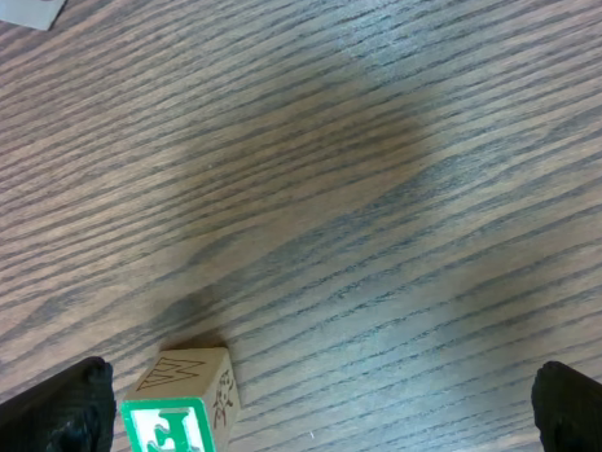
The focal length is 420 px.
1. How far apart, point to point, are the point at (x=480, y=52) and the point at (x=350, y=159)? (Unit: m)
0.053
2. Tell me: the point at (x=42, y=273) or the point at (x=504, y=128), which is nearer the camera?
point at (x=504, y=128)
3. Tell me how far into the scene the point at (x=471, y=439) sits, measured from the camera. (Unit: m)
0.169
4. Depth estimate for the point at (x=350, y=159), please. (Unit: m)
0.142
5. Depth reading at the point at (x=399, y=150)? (Unit: m)
0.139
6. Can you tell how far the point at (x=480, y=52) is from the camera? (Unit: m)
0.127
7. Please tell me the depth of the point at (x=249, y=259) as seen from the camera. (Unit: m)
0.158
